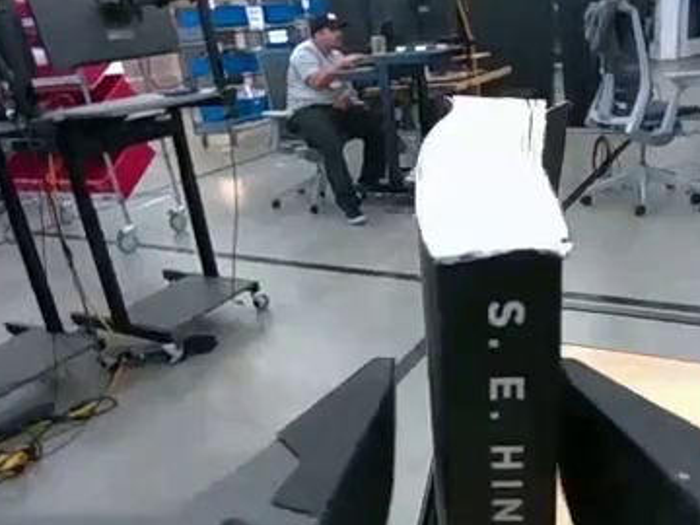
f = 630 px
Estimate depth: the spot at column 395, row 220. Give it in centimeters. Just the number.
365.2
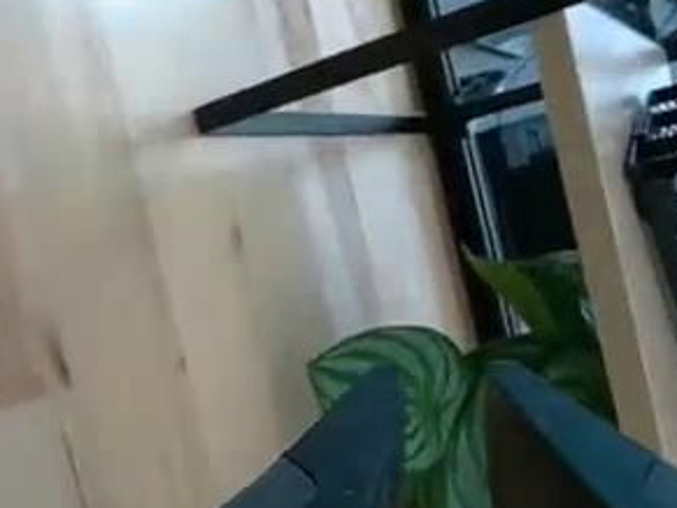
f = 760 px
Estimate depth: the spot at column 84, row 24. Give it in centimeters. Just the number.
26.7
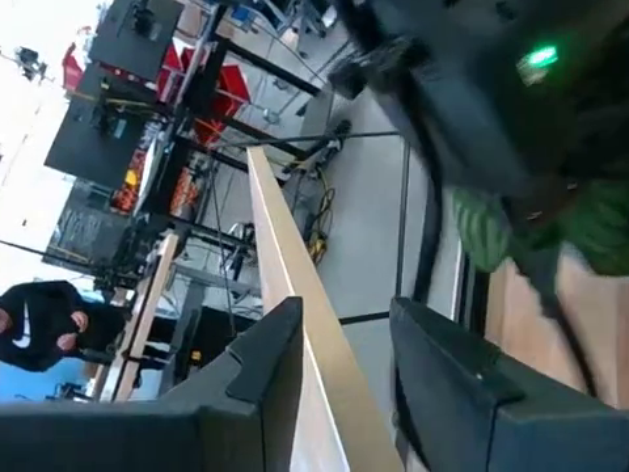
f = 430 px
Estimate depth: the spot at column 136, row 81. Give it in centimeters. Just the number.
228.3
